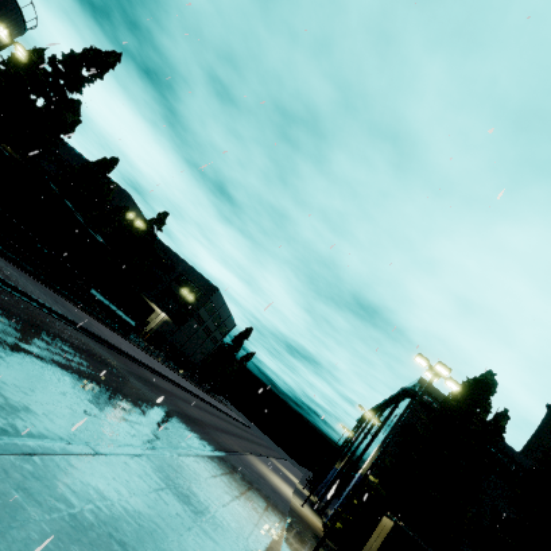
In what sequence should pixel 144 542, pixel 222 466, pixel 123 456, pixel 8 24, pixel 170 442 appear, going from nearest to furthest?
pixel 144 542 < pixel 123 456 < pixel 170 442 < pixel 222 466 < pixel 8 24

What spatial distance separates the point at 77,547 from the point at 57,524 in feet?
1.44

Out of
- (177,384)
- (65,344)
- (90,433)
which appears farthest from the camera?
(177,384)

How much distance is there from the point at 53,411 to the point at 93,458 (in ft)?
7.99

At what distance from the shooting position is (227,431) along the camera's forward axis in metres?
47.8

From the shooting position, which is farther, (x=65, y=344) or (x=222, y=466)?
(x=222, y=466)

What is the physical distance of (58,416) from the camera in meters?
11.6

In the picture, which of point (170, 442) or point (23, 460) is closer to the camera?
point (23, 460)

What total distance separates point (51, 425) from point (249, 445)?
49626mm

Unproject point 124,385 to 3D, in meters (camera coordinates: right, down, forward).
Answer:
(-7.41, 5.56, 23.30)

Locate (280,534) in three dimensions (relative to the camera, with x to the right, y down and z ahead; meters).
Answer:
(0.39, 10.86, 18.59)

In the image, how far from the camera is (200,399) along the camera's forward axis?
5863cm

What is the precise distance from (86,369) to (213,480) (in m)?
7.08

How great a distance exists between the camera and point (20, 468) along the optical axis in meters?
7.26

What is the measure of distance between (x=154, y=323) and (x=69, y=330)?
4830 cm

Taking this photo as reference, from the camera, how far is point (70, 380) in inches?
623

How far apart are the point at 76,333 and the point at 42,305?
8.93 feet

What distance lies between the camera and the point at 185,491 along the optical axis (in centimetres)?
1320

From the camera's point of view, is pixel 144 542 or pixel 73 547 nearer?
pixel 73 547

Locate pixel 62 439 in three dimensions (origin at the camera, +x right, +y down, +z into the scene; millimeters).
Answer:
(-4636, 3653, 10484)

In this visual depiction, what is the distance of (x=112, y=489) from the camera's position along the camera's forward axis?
9205mm

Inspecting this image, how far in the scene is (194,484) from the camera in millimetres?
14791

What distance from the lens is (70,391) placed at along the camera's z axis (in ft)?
47.9
